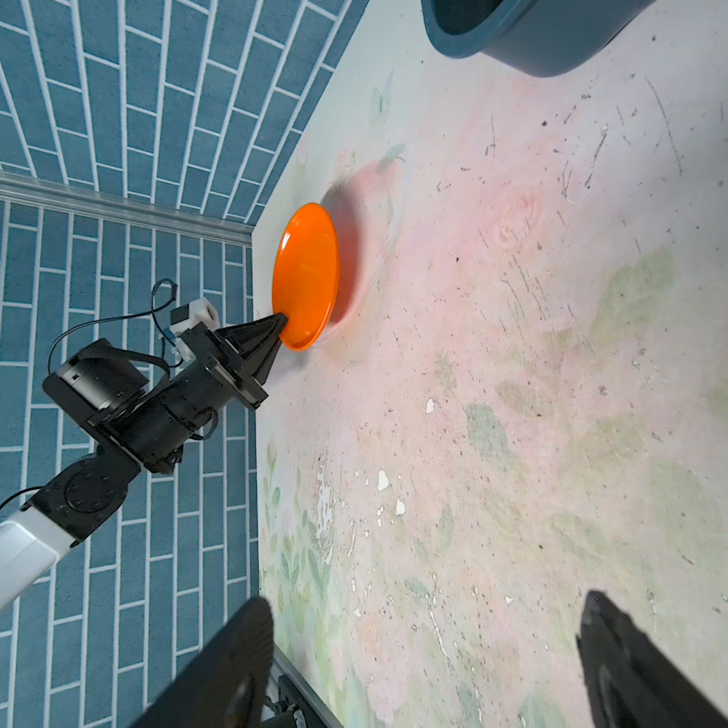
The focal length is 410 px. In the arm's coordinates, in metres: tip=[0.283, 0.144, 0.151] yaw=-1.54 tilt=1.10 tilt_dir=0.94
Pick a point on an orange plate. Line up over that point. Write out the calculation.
Orange plate: pixel (306, 279)
Going straight down, the gripper lands at: (693, 531)
Offset right in the image ≈ -0.369 m
Offset up in the image ≈ 0.201 m
Image right, in the arm's axes = (cos(yaw), sin(yaw)) = (cos(-1.54), sin(-1.54)) = (0.031, -1.000)
Image up, in the arm's axes = (-sin(yaw), cos(yaw)) = (1.000, 0.031)
Move = offset right · image right + offset up · image up = -0.369 · (0.031, -1.000) + 0.201 · (1.000, 0.031) = (0.190, 0.375) m
Goal = tip + move = (0.283, 0.144) + (0.190, 0.375) = (0.473, 0.519) m
Distance to move = √(0.190² + 0.375²) = 0.420 m
Lined up before the move (within 0.02 m)? 0.420 ≥ 0.02, so no
